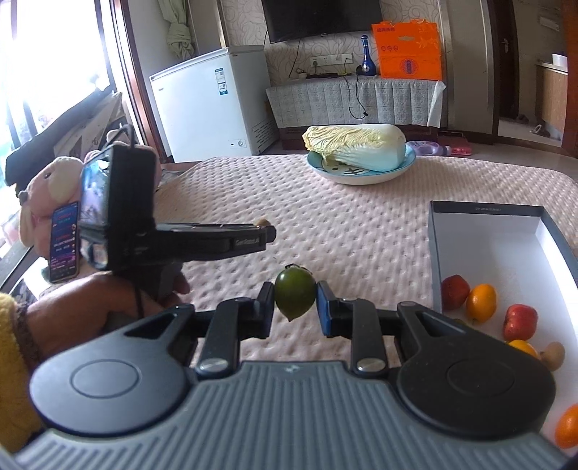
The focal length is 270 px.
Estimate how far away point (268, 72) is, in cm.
206.5
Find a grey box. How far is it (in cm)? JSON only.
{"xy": [434, 253], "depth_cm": 23.5}
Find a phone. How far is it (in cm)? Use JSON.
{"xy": [65, 242], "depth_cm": 37.3}
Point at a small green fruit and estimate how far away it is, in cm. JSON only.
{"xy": [294, 298], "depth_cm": 13.1}
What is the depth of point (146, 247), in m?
0.148
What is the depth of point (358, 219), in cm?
36.1
